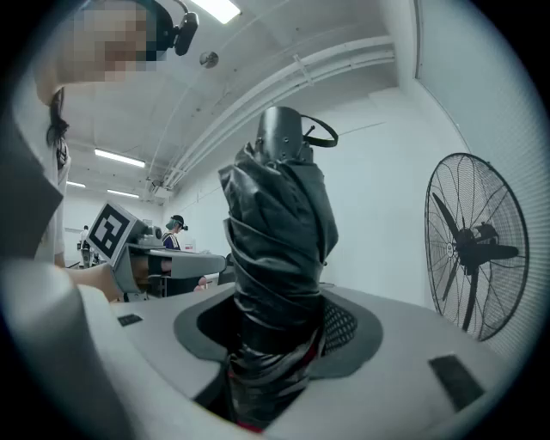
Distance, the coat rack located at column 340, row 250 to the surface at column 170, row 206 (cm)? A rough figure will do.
Not in this picture.
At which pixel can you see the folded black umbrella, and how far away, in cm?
column 279, row 231, 7 centimetres
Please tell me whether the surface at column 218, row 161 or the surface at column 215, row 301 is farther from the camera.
The surface at column 218, row 161.
